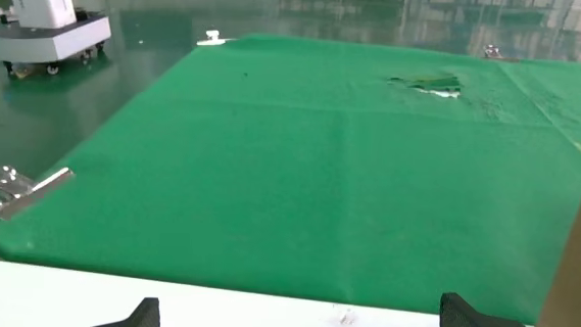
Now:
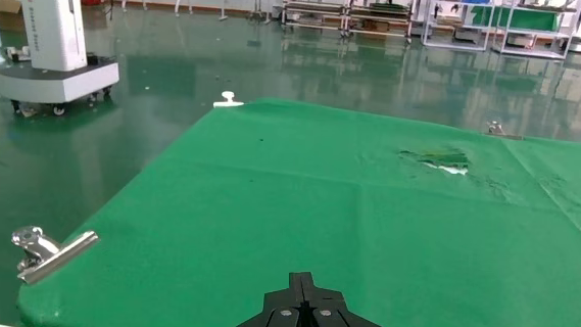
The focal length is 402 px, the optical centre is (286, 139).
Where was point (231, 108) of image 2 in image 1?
[215, 46]
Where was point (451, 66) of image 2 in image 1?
[455, 3]
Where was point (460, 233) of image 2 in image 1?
[447, 152]
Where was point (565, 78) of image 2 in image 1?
[574, 8]
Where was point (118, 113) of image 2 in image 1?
[114, 70]
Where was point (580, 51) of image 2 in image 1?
out of view
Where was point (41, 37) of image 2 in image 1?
out of view
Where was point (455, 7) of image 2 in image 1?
out of view
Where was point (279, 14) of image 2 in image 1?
out of view
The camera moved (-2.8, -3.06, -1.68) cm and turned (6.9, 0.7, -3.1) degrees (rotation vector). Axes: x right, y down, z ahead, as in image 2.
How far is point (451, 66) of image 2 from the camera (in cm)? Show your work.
Same point in image 1: (455, 3)
Lens distortion: small
Without the rotation = (455, 3) rotated by (-6.9, -0.7, 3.1) degrees = (450, 64)
Shift in y = 64 − 66 = -2 px, too small to triangulate
Depth by eye ≈ 423.7 cm
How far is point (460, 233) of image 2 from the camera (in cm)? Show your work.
Same point in image 1: (447, 152)
Lens distortion: small
Without the rotation = (447, 152) rotated by (-6.9, -0.7, 3.1) degrees = (441, 209)
Shift in y = 209 − 233 = -24 px
Pixels from centre = 209 − 139 = 70 px
Depth = (focal length × move down − pixels from centre × move ahead) / shift = (402 × (-3.06) − 70 × (-1.68)) / (-24) = (-1230.12 − (-117.6)) / (-24) = -1112.52 / (-24) = 46.4 cm
